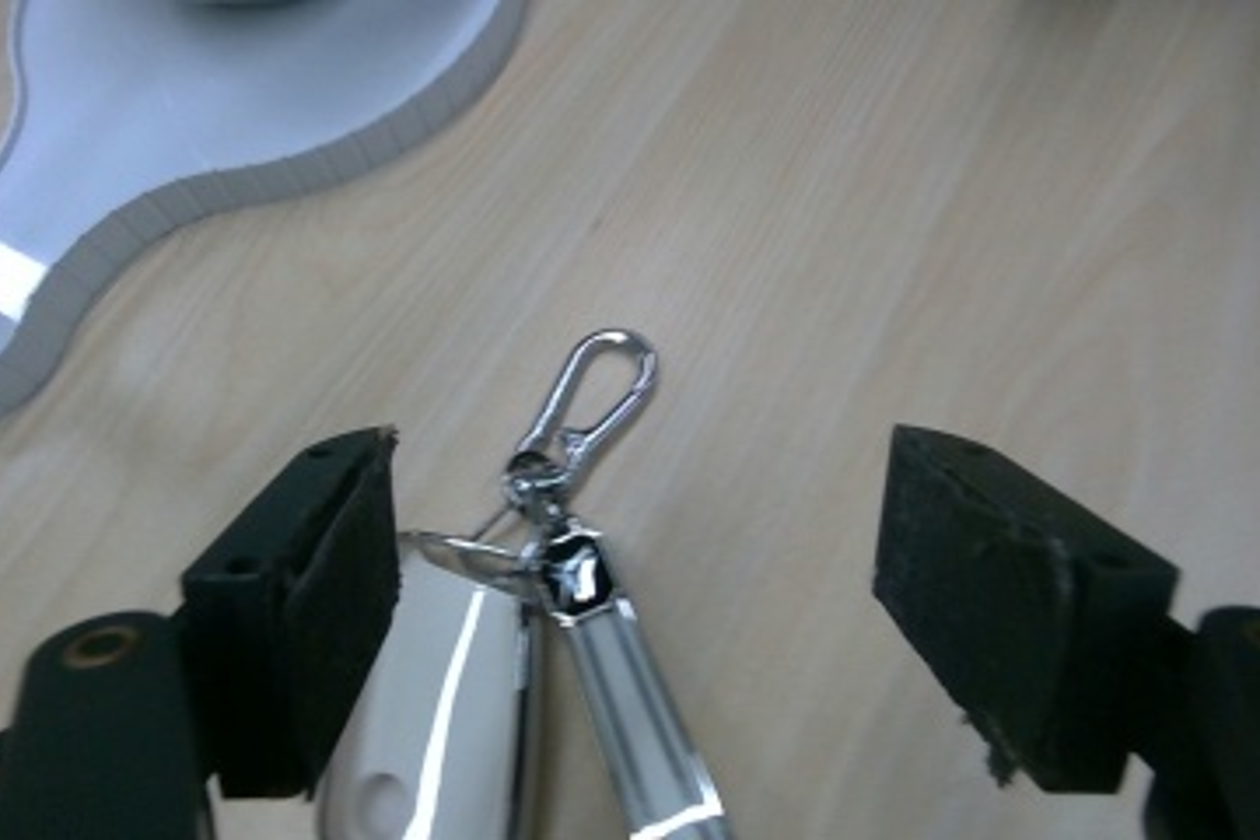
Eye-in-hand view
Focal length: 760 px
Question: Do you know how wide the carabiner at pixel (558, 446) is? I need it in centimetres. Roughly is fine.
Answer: It's about 2 centimetres across.

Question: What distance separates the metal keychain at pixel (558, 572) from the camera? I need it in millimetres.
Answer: 168 millimetres.

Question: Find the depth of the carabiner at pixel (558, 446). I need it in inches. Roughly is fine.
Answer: About 7 inches.

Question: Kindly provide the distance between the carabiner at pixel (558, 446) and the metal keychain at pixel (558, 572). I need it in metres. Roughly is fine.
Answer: Around 0.03 metres.

